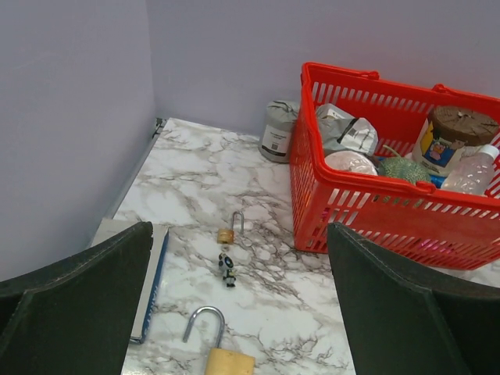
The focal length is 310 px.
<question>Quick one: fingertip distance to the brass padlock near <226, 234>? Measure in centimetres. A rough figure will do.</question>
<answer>44 cm</answer>
